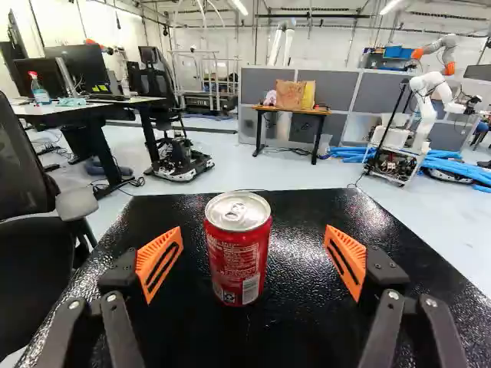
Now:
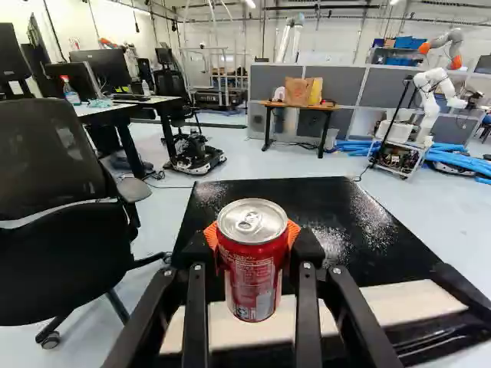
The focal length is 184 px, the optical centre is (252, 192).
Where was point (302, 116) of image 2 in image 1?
[294, 120]
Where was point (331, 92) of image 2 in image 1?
[323, 96]
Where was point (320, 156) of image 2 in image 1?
[313, 163]
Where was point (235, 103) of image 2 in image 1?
[227, 108]
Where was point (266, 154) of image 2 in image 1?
[257, 160]
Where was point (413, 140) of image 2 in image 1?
[410, 146]
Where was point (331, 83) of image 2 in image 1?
[323, 87]
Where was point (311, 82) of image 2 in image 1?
[303, 85]
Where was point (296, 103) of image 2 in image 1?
[288, 106]
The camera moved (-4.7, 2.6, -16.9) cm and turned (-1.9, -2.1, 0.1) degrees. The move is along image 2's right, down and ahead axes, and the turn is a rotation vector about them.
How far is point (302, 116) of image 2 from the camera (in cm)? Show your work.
Same point in image 1: (294, 120)
Lens distortion: small
Corrected for the turn = (294, 120) rotated by (1.9, 2.1, -0.1) degrees = (302, 112)
Disparity in y = 112 - 116 = -4 px, too small to triangulate
Depth ≈ 300.2 cm
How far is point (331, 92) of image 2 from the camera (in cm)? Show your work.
Same point in image 1: (323, 96)
Lens distortion: small
Corrected for the turn = (323, 96) rotated by (1.9, 2.1, -0.1) degrees = (332, 86)
Disparity in y = 86 - 92 = -6 px, too small to triangulate
Depth ≈ 273.5 cm
